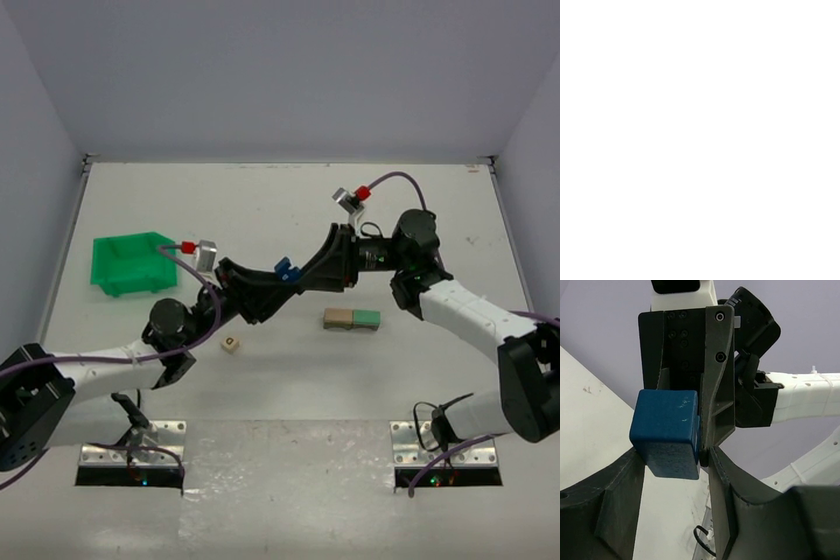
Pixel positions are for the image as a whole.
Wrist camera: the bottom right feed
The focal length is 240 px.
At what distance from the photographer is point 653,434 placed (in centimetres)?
11.3

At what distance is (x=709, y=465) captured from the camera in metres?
0.107

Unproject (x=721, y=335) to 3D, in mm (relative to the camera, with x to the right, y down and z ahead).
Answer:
(17, -64, 188)

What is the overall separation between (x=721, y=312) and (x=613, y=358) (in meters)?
0.650

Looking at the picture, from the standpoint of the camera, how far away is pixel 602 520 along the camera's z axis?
66 millimetres

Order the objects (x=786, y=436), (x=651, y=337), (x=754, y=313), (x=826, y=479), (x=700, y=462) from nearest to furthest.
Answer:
(x=700, y=462) → (x=651, y=337) → (x=754, y=313) → (x=826, y=479) → (x=786, y=436)

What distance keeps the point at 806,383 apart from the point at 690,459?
10.67 inches

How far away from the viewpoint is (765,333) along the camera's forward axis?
0.288 m

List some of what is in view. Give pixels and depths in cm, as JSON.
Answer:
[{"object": "blue block", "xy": [665, 433], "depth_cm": 11.3}]

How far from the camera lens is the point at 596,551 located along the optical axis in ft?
0.216

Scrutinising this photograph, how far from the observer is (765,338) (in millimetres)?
291

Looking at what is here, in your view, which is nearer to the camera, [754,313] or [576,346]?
[754,313]

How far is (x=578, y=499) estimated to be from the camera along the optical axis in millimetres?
67

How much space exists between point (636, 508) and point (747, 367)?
238 millimetres

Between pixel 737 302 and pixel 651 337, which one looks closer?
pixel 651 337

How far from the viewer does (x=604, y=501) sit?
71 mm

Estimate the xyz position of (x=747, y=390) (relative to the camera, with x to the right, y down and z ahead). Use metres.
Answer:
(0.060, -0.038, 0.313)

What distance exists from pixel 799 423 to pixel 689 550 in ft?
1.553
